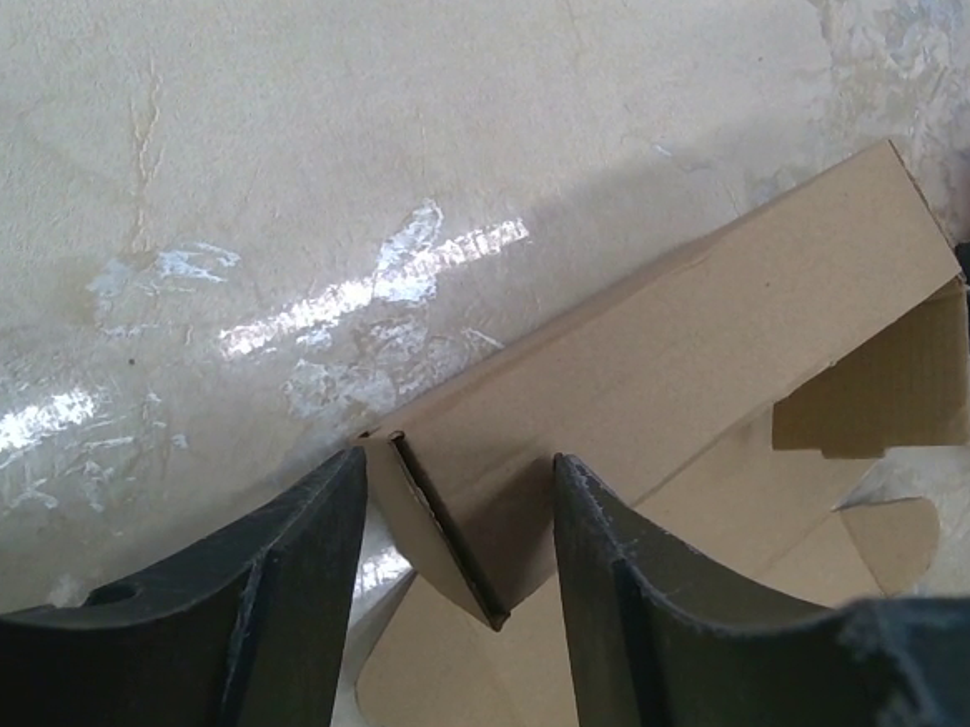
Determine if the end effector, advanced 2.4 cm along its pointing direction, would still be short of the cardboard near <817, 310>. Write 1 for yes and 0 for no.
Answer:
1
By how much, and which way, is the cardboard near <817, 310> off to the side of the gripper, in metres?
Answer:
Right by 0.098 m
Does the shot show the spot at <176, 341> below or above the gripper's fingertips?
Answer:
Above
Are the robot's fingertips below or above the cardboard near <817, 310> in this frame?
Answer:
Below
